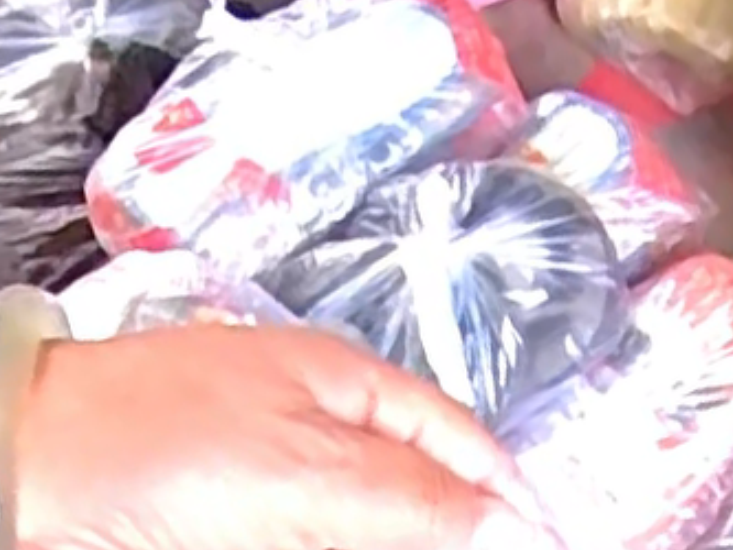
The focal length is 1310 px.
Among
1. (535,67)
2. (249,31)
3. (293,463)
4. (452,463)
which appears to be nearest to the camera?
(293,463)

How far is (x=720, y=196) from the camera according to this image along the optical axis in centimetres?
64.8

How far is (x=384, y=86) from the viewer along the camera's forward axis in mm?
580

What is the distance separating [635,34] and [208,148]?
0.749 feet

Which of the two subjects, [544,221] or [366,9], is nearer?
[544,221]

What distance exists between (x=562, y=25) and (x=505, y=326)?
237 mm

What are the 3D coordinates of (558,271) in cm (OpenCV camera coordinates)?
(7.7, -0.1, 52.6)

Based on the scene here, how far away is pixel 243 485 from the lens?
0.776ft

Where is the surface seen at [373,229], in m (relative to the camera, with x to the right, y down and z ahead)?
(0.003, -0.018, 0.545)

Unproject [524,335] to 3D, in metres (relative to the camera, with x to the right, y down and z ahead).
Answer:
(0.064, 0.025, 0.530)

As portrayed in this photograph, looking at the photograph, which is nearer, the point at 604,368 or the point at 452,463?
the point at 452,463

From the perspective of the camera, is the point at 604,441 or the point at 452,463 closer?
the point at 452,463

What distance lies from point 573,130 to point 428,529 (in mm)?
377

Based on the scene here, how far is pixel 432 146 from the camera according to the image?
589 millimetres

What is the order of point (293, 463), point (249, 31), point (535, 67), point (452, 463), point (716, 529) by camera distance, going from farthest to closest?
point (535, 67)
point (249, 31)
point (716, 529)
point (452, 463)
point (293, 463)

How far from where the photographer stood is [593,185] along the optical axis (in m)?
0.590

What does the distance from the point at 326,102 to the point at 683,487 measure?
0.726 ft

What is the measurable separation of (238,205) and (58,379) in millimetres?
321

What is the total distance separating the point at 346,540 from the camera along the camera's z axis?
24.9cm

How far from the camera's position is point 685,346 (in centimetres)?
55.0

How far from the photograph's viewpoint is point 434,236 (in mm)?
530

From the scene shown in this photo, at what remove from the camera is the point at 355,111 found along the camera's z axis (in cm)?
56.9
